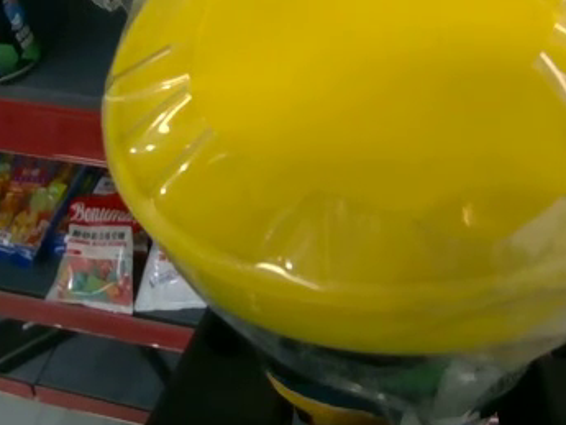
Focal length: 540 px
How far back from the lens is the spot at (x=158, y=376)?
A) 111.9 centimeters
B) 387.1 centimeters
C) 208.1 centimeters
D) 720.0 centimeters
-> A
How far away from the viewer does the spot at (x=27, y=240) sit?
A) 18.2 centimeters
B) 80.7 centimeters
C) 38.3 centimeters
-> B
From the camera, how far is the spot at (x=7, y=230)?
A) 40.3 centimeters
B) 9.8 centimeters
C) 19.8 centimeters
D) 81.9 centimeters
-> D
What is the Euclidean distance between the spot at (x=73, y=278) and the spot at (x=27, y=240)?
A) 2.5 centimeters
B) 4.8 centimeters
C) 9.4 centimeters
D) 1.3 centimeters
-> C
Compare the spot at (x=61, y=238) with the spot at (x=104, y=383): which one is closer to the camera?
A) the spot at (x=61, y=238)
B) the spot at (x=104, y=383)
-> A
From the camera's point of view, is the spot at (x=61, y=412) more than 200 centimeters away?
A) No
B) Yes
-> A
